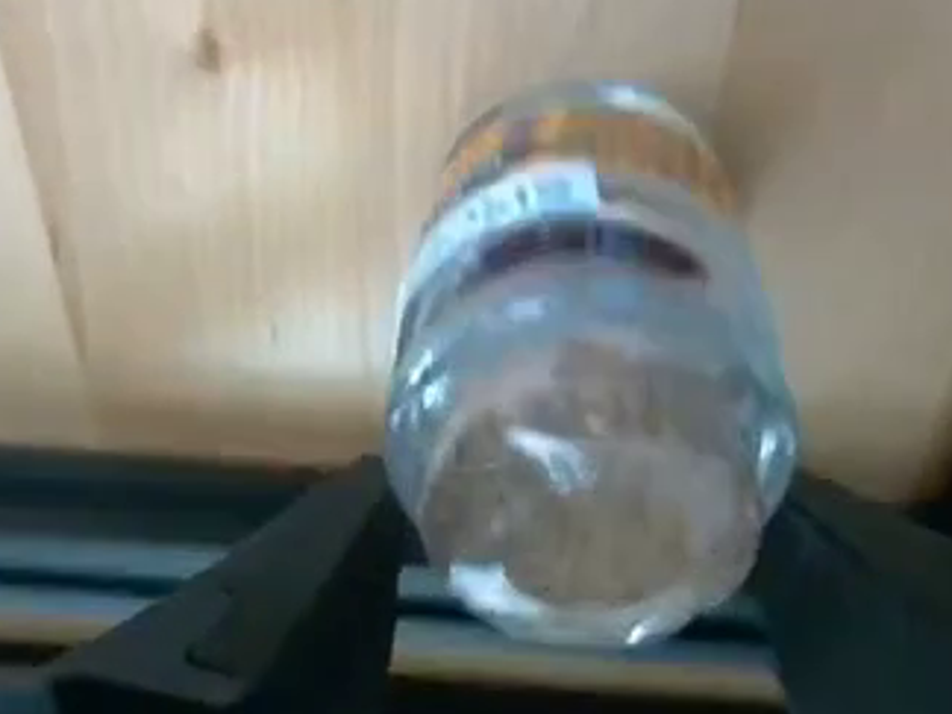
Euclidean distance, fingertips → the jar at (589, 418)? roughly 3.8 cm
